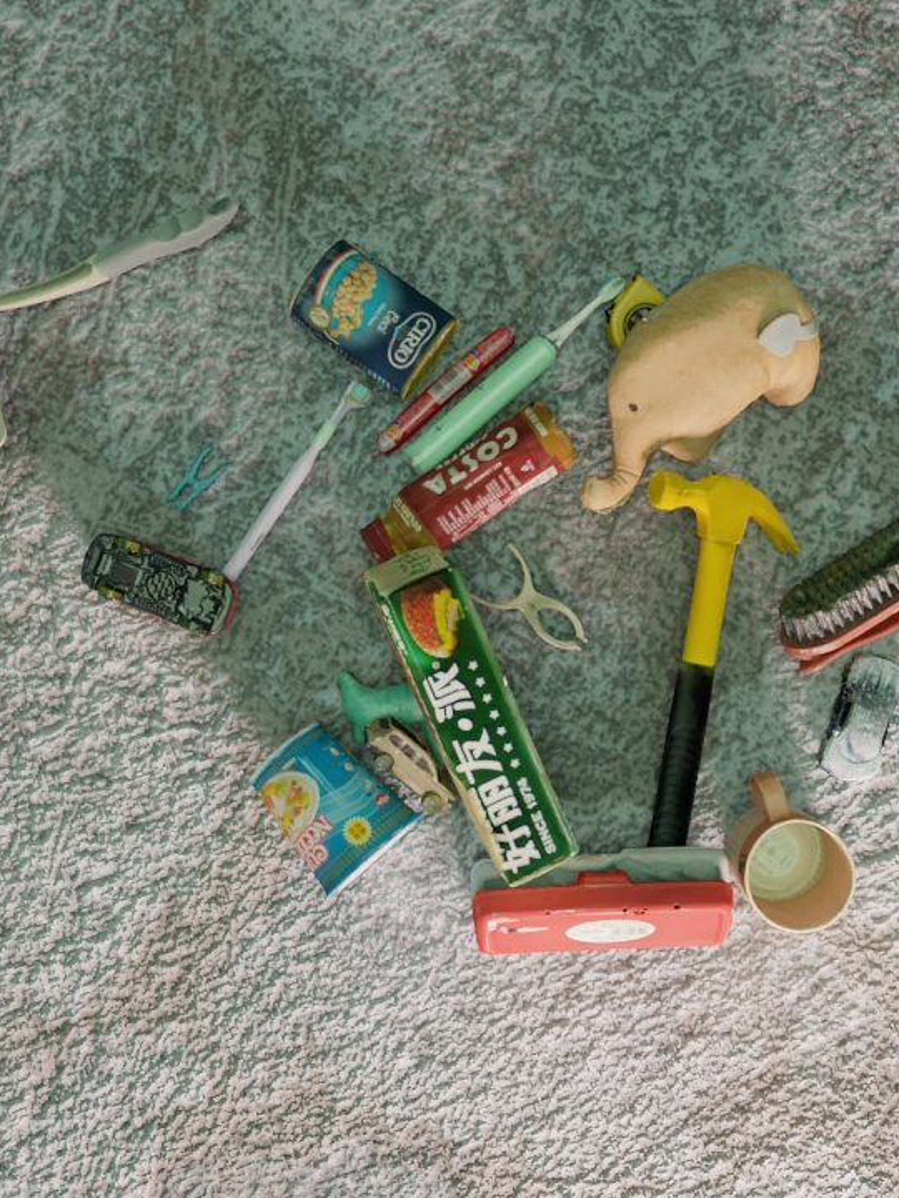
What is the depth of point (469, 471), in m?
1.149
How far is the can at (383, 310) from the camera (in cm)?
116.3
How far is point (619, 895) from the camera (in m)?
1.152
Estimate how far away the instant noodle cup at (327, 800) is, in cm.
116.8
